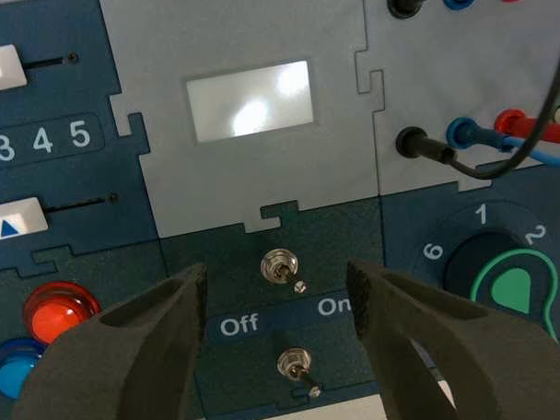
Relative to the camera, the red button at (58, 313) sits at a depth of 17 centimeters.
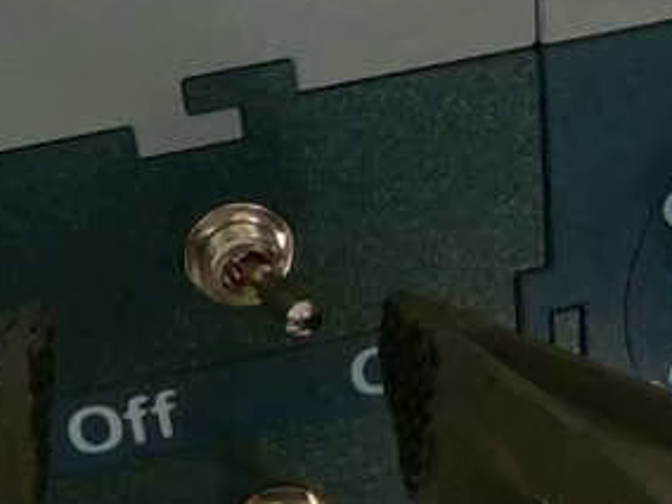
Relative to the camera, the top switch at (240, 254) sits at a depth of 16 centimeters.
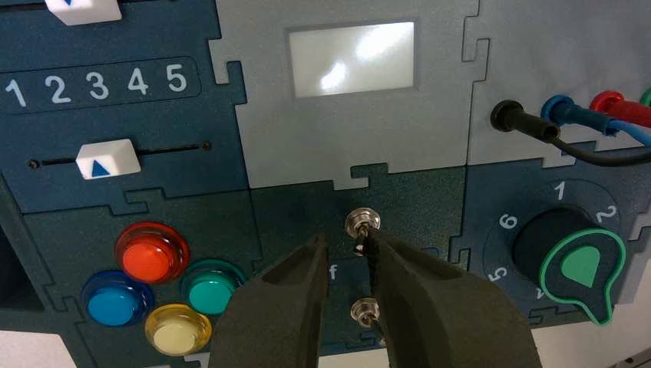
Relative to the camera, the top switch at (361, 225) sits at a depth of 16 centimeters.
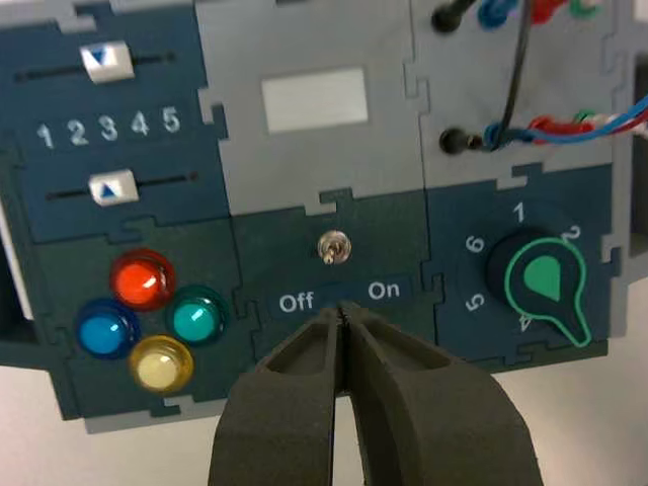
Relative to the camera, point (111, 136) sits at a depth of 21 centimeters.
